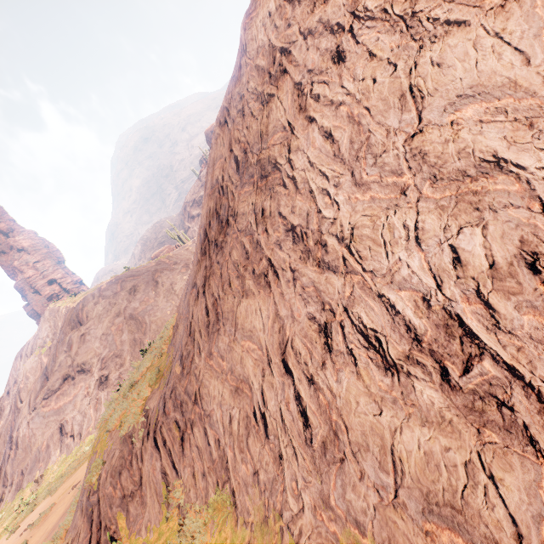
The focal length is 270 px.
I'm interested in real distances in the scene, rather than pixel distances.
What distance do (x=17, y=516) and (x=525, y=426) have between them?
24.1 m

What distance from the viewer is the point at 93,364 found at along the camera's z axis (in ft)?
70.4

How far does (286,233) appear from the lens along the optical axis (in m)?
4.58

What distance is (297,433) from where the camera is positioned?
3.58 metres

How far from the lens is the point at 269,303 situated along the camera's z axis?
182 inches

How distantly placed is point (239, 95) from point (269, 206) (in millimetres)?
3872

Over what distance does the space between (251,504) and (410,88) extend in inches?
236

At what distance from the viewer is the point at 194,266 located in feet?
27.1

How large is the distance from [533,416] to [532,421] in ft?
0.11

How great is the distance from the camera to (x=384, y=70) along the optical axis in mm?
3430

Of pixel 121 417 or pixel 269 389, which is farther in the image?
pixel 121 417

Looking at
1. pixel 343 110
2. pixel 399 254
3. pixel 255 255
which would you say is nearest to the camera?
pixel 399 254

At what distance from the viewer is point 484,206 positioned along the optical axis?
2.52 m

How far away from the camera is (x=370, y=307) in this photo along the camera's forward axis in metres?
3.19

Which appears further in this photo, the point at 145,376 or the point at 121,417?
the point at 145,376

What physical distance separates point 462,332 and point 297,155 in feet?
11.8

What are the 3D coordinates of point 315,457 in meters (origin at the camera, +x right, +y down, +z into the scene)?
(0.53, 2.25, 3.30)

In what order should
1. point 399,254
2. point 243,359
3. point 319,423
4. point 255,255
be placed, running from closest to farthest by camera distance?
point 399,254
point 319,423
point 243,359
point 255,255

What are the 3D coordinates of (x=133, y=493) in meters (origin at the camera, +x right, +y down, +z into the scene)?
(-3.12, 4.97, 6.11)

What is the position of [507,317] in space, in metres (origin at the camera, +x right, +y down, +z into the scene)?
(1.98, 0.38, 2.29)

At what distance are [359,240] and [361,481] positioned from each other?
2.66 meters

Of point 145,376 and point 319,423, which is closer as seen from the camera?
point 319,423

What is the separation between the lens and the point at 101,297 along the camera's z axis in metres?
25.4
